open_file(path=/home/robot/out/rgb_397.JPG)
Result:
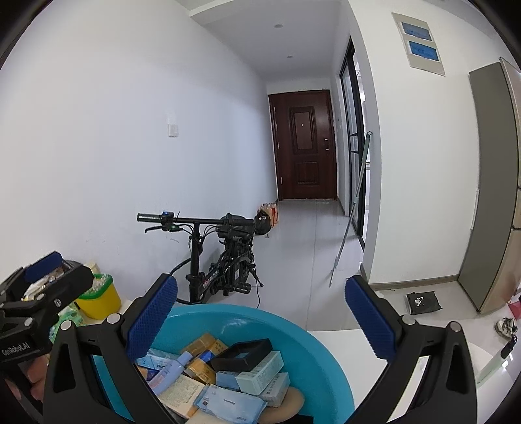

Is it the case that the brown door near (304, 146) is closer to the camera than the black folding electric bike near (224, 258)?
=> no
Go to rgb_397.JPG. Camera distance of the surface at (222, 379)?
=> about 0.20 metres
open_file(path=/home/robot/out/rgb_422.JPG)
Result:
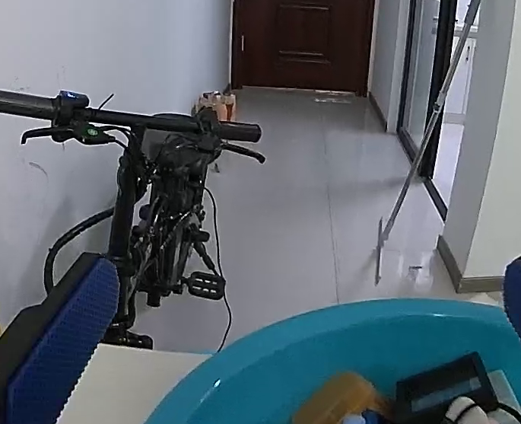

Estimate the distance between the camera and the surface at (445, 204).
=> about 2.20 metres
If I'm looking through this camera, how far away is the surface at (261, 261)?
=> about 1.84 metres
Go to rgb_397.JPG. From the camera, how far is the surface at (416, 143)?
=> about 0.93 metres
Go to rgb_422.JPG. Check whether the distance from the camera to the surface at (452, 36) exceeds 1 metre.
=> yes
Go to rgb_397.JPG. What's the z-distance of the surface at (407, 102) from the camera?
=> about 0.85 metres
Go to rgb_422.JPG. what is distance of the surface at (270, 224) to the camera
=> about 2.10 metres
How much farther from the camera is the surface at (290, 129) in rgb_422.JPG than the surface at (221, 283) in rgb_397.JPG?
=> 1.99 metres
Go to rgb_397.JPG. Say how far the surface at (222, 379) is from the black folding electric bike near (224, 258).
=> about 1.02 metres
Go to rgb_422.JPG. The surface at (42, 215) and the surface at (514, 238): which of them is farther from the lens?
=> the surface at (514, 238)
